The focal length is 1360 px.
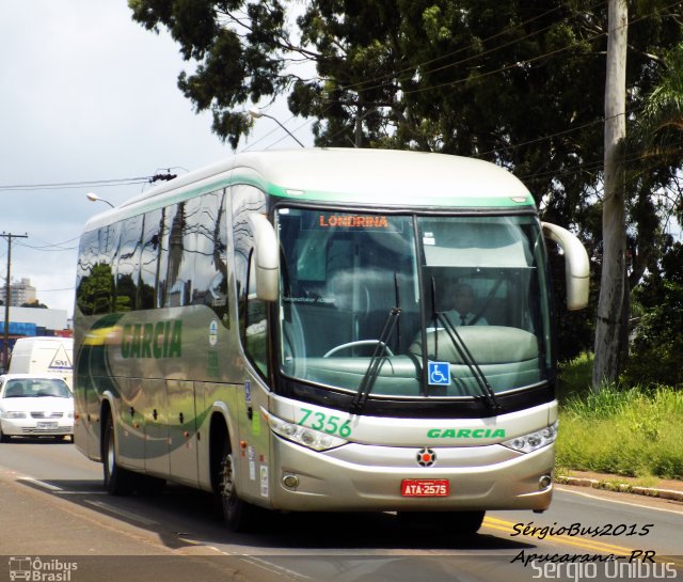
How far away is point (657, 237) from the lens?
125 ft

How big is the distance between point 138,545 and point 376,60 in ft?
97.5

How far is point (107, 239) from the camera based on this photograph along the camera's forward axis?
18.6m

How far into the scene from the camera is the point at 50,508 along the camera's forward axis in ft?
48.2

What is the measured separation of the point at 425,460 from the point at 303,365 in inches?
49.4

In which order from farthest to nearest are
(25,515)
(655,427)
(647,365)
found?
1. (647,365)
2. (655,427)
3. (25,515)

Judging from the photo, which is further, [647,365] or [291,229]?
[647,365]

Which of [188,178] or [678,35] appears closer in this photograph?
[188,178]

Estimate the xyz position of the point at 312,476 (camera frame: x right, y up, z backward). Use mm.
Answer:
(-236, -1495, -10922)

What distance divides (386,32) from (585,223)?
7908 mm

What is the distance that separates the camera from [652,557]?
36.2 ft

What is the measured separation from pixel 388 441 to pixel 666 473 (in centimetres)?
954

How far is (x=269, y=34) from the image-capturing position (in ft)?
139

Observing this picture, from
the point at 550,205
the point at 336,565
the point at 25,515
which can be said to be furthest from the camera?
the point at 550,205

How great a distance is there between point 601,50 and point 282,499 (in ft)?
81.5

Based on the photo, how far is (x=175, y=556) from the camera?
35.0 ft

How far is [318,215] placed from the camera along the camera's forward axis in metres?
11.5

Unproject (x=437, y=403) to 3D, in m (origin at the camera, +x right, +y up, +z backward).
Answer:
(0.78, -0.92, -11.08)

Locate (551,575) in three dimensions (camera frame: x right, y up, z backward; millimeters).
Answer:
(1544, -2090, -9984)

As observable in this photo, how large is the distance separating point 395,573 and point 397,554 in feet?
3.68

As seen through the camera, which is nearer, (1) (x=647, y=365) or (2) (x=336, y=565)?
(2) (x=336, y=565)

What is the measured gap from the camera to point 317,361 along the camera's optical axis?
36.4ft

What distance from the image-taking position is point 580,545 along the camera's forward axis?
11789 millimetres
